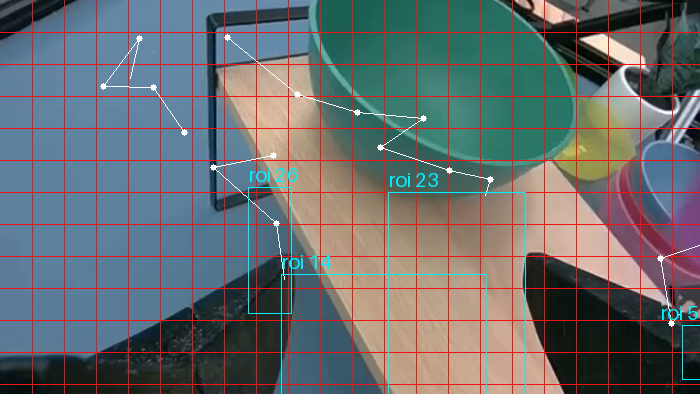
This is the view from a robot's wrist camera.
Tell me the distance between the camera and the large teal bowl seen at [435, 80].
about 0.286m

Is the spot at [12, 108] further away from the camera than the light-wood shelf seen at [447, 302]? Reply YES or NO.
YES

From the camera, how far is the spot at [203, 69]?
about 0.452m

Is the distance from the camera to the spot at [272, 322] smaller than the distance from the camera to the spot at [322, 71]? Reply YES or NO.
YES

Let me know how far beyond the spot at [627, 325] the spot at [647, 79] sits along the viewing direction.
about 0.516m

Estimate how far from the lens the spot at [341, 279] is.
about 0.209m

